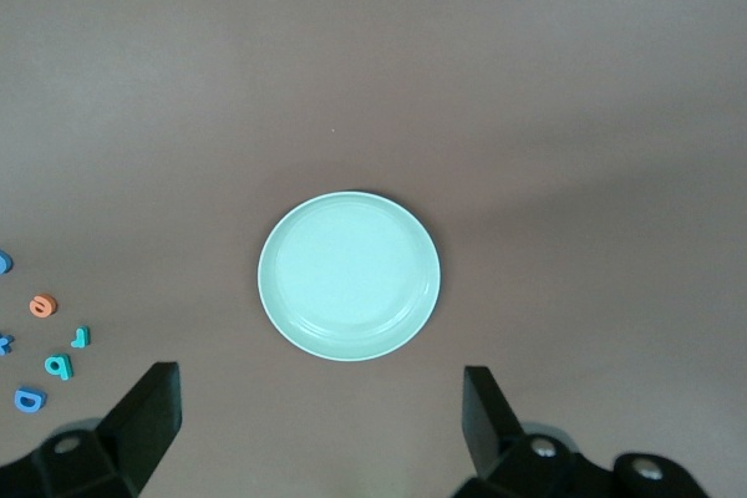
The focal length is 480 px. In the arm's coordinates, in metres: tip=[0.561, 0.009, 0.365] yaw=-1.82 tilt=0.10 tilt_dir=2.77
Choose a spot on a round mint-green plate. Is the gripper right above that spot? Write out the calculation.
Round mint-green plate: at (350, 267)
Where the gripper would land: (348, 182)
Error right in the image ≈ 0.001 m
Error up in the image ≈ -0.096 m
Image right, in the arm's axes = (cos(yaw), sin(yaw)) = (cos(-1.82), sin(-1.82)) = (-0.247, -0.969)
Image up, in the arm's axes = (-sin(yaw), cos(yaw)) = (0.969, -0.247)
Move = error right × image right + error up × image up = 0.001 × (-0.247, -0.969) + (-0.096) × (0.969, -0.247) = (-0.093, 0.023) m
New position = tip + move = (0.561, 0.009) + (-0.093, 0.023) = (0.468, 0.032) m
Distance to move = √((-0.093)² + 0.023²) = 0.096 m
Lined up (within 0.02 m)? 0.096 ≥ 0.02, so no
